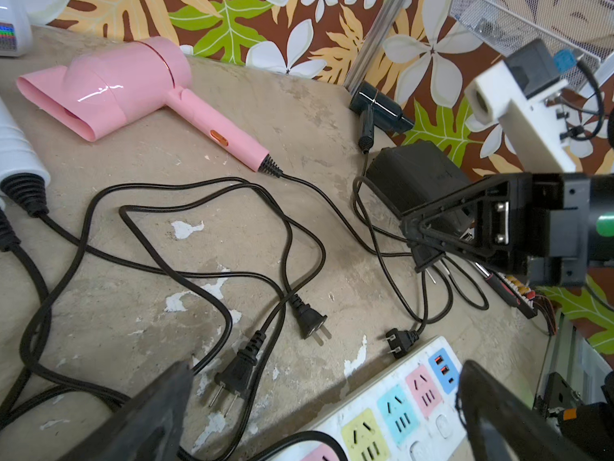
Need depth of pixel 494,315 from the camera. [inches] 16.9 in, roughly.
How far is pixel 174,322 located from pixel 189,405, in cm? Best guess: 5.9 cm.
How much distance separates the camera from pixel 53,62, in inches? Looks like 13.4 in.
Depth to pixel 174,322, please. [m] 0.233 m, roughly.
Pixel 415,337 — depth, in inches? That's 12.6 in.
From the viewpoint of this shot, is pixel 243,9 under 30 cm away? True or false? False.
